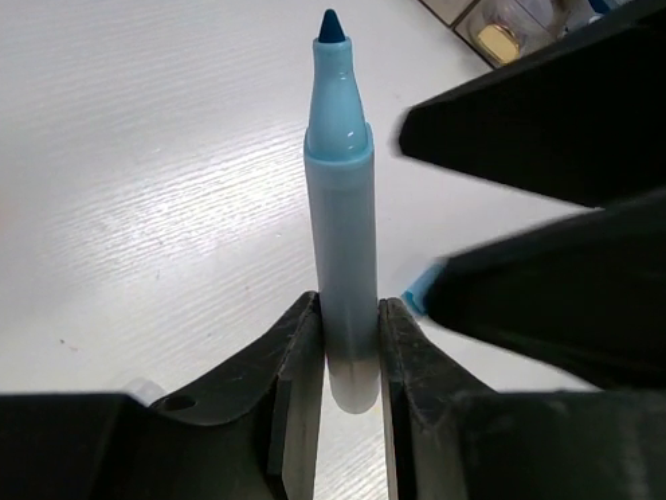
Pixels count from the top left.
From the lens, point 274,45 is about 409 mm away.
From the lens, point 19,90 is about 325 mm away.
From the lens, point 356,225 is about 111 mm away.
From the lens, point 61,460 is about 34 mm away.
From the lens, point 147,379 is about 309 mm away.
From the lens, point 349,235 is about 112 mm away.
